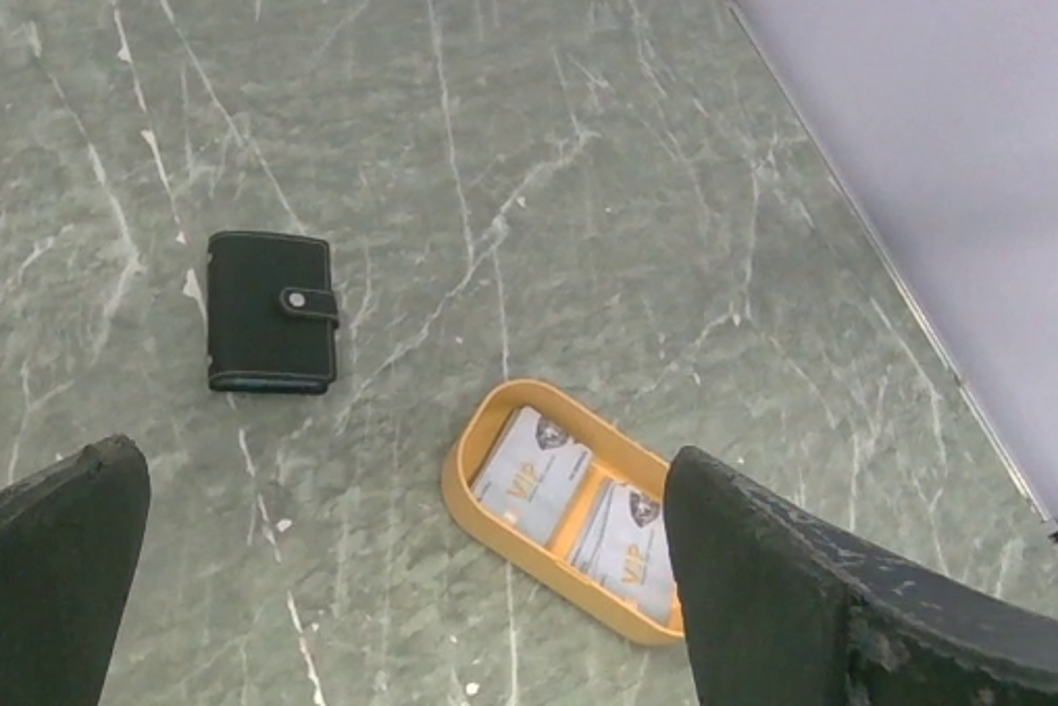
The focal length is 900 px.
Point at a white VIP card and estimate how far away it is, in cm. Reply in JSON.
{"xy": [532, 475], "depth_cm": 56.7}
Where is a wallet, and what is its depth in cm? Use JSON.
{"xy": [269, 271], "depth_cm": 56.9}
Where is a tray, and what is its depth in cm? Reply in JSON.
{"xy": [623, 461], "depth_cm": 59.2}
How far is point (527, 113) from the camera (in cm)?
74.4
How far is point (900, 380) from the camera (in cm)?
74.5
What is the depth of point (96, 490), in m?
0.125
